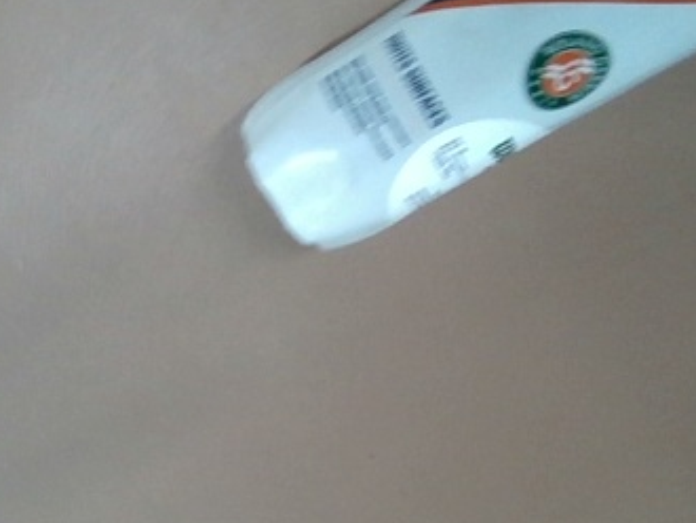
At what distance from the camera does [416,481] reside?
0.453m

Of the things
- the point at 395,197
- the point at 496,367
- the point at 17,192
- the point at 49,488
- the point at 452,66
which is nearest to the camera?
the point at 452,66

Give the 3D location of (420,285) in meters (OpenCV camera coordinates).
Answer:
(0.035, 0.012, 0.410)

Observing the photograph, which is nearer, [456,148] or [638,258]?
[456,148]

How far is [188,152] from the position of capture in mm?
389

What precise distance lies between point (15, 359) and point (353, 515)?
8.24 inches

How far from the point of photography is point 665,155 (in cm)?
38.4

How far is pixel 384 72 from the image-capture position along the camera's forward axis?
30.8cm

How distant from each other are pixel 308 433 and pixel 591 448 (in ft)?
0.484

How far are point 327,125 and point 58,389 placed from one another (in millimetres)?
234

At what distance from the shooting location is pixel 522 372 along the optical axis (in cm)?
42.6

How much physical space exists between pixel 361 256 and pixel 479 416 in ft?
0.355

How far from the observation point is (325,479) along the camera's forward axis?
45.5 centimetres

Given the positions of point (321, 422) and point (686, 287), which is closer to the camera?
point (686, 287)

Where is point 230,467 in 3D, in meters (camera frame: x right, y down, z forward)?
(-0.066, 0.116, 0.454)

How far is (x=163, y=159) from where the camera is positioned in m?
0.390

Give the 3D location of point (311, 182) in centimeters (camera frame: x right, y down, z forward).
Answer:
(-1.5, -3.1, 32.2)

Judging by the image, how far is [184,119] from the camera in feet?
1.257

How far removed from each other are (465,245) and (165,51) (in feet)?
0.552

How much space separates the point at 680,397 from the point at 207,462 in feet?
0.819

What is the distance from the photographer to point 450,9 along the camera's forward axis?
30.2cm

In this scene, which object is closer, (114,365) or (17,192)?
(17,192)

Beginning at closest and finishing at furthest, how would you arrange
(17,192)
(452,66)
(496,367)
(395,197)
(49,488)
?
(452,66) → (395,197) → (17,192) → (496,367) → (49,488)
